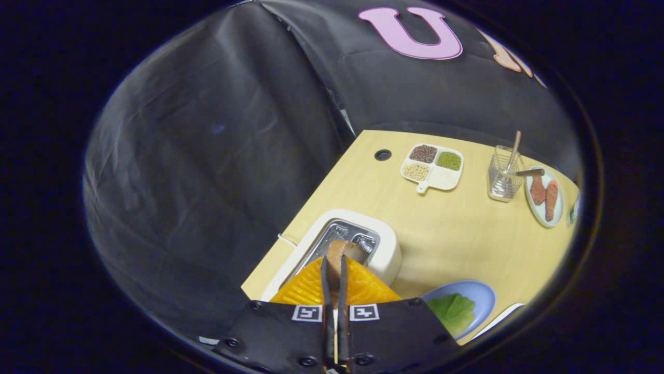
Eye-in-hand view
**From the camera, how far is the point at x=479, y=204?
A. 29 cm
B. 14 cm**
A

**Along the viewing direction, how far away is the point at x=392, y=198?
A. 13 cm
B. 41 cm
C. 23 cm
D. 75 cm**
B

**Which one is closer up, the point at x=266, y=128 or the point at x=357, y=109?
A. the point at x=357, y=109
B. the point at x=266, y=128**
B

**For this image, determine the depth of the point at x=208, y=282.
A. 41 cm
B. 65 cm
C. 103 cm
D. 163 cm**
A

